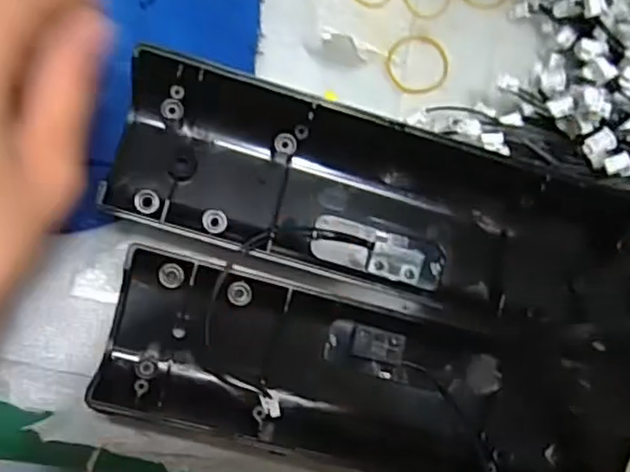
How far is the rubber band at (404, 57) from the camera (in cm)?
31.6
